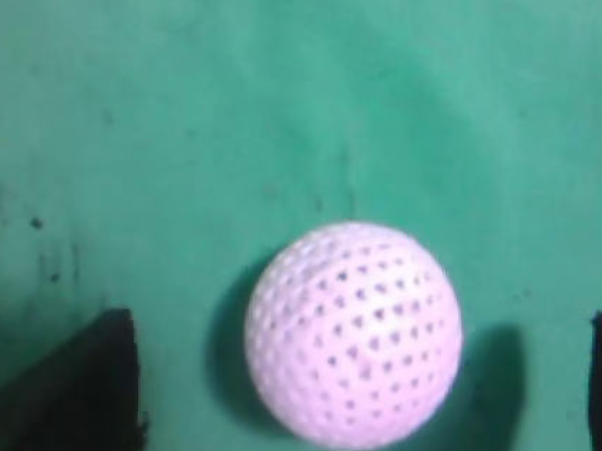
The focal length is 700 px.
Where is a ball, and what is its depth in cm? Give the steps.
Position in the image: (353, 329)
Endpoints: (353, 222), (353, 450)
Size in the image = 450 - 222 = 228 px
Real size ≈ 4.1 cm
Distance from the camera = focal length · real size / size in the image = 700 · 4.1 / 228 = 12.6 cm
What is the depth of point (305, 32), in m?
0.15
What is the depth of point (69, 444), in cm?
8.5
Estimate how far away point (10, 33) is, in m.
0.15
